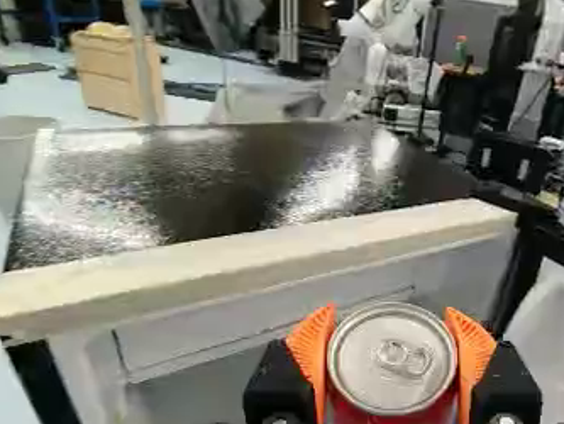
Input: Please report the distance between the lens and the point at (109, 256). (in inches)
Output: Depth: 13.3 inches.
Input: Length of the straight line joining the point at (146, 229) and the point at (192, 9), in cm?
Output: Best guess: 819.6 centimeters.
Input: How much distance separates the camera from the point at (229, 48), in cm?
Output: 775.7 centimeters from the camera.
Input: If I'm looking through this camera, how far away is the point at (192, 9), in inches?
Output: The camera is 305.6 inches from the point at (192, 9).
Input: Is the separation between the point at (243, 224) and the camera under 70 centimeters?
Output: yes
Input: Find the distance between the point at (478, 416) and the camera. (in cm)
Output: It's roughly 11.3 centimeters from the lens.
